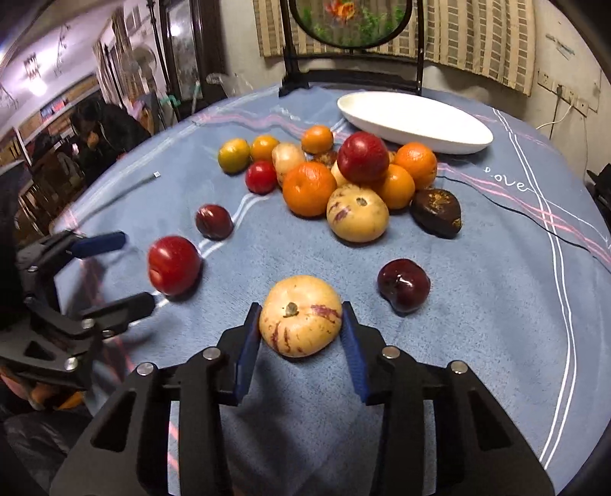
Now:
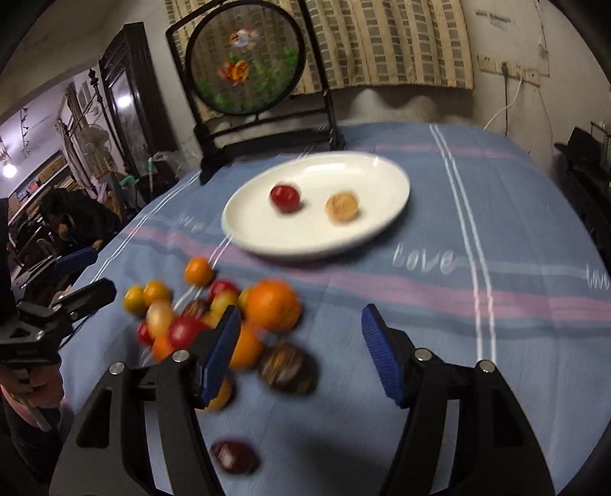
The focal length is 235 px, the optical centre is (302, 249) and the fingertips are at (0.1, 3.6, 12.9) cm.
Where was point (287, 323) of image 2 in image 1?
[432, 176]
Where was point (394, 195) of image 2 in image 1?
[480, 136]
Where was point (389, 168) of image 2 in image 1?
[473, 119]
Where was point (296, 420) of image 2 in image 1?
[452, 252]
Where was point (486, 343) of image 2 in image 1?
[554, 238]
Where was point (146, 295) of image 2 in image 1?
[257, 145]
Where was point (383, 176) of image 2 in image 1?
[469, 123]
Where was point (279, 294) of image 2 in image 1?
[429, 152]
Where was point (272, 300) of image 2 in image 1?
[424, 154]
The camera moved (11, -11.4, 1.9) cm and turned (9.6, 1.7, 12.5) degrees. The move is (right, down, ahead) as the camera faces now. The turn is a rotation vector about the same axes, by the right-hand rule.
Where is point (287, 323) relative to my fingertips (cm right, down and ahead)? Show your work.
In image 1: (432, 176)
Lens distortion: too large to triangulate
Depth by eye: about 18.0 cm
Right of the camera: about -1.2 cm
Down from the camera: about 5.9 cm
From the fingertips = (right, down, depth) - fingertips = (-1.2, 5.9, 18.0) - (0.1, 3.6, 12.9) = (-1.3, 2.3, 5.1) cm
Between the fingers? no
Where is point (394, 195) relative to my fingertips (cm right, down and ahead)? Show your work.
In image 1: (480, 136)
Lens distortion: too large to triangulate
Depth by eye: about 26.6 cm
Right of the camera: about 11.2 cm
Down from the camera: about -6.6 cm
From the fingertips = (right, down, depth) - fingertips = (11.2, -6.6, 26.6) - (0.1, 3.6, 12.9) = (11.1, -10.2, 13.7) cm
Between the fingers? no
